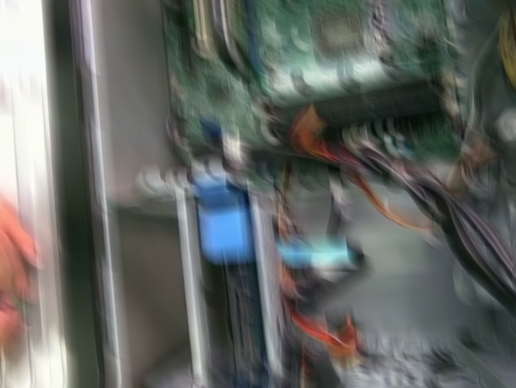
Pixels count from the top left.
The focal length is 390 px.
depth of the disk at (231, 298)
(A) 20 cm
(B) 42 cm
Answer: (A)
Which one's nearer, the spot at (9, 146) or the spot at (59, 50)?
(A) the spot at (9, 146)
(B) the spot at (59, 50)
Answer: (B)
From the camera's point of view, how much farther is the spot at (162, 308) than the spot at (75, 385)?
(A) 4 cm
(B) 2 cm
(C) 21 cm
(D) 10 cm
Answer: (D)
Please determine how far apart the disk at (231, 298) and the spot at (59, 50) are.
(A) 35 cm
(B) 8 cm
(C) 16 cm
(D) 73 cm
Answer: (C)
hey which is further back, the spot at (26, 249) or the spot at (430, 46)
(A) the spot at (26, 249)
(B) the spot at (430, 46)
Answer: (A)
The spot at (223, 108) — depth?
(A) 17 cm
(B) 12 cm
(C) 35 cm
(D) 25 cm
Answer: (C)
